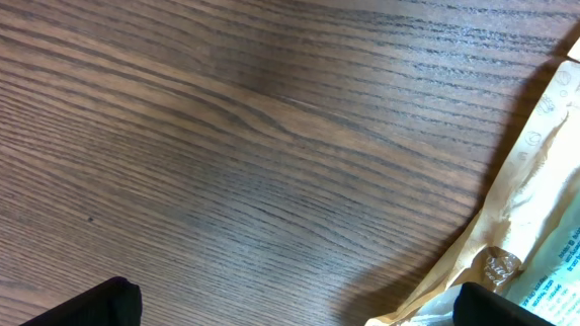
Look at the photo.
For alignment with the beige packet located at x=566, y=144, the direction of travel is right.
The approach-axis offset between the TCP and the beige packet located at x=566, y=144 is 2.0 inches.
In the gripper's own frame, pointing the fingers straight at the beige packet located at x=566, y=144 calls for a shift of 4.2 inches right and 1.2 inches up.
